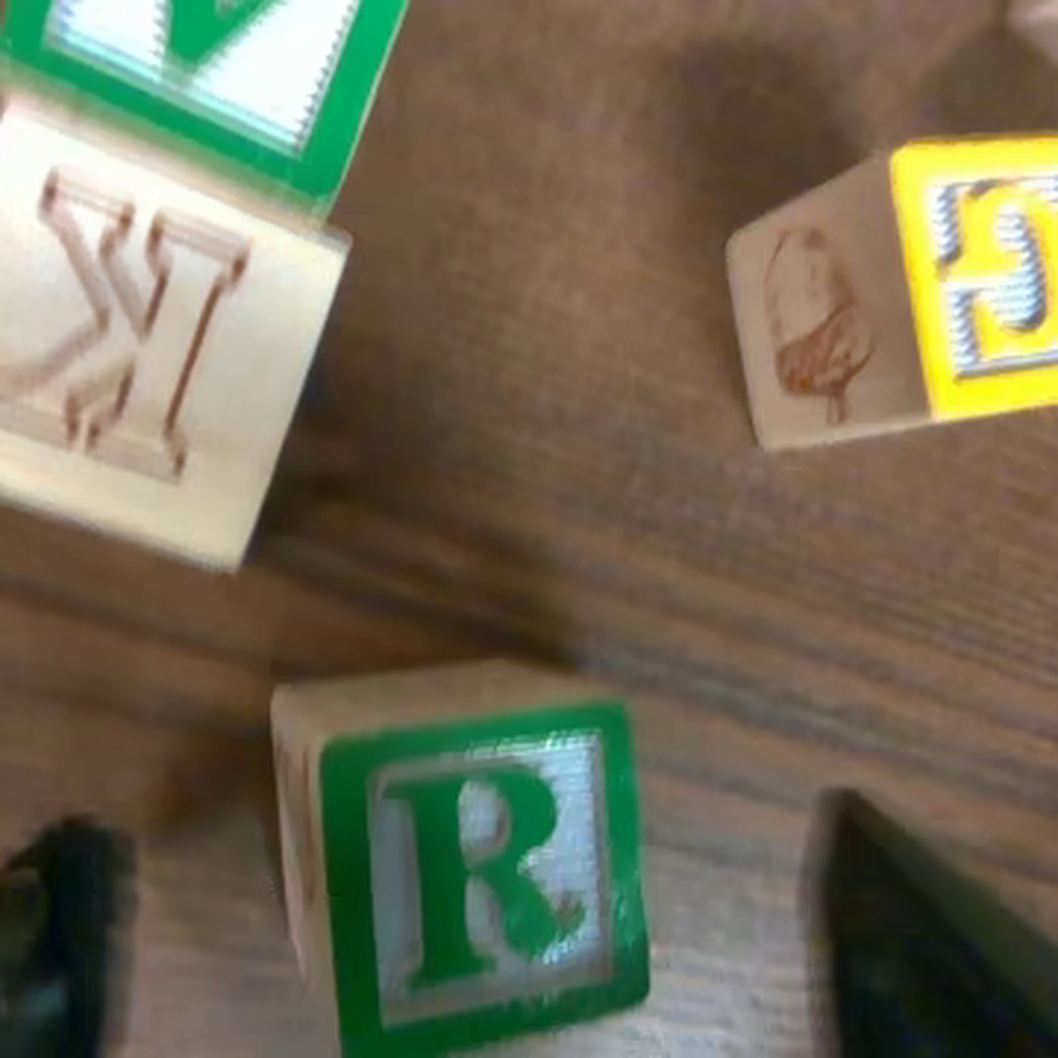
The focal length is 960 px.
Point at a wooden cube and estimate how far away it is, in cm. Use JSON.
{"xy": [113, 342], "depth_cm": 8.2}
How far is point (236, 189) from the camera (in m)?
0.086
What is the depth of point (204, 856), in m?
0.111
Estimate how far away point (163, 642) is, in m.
0.111
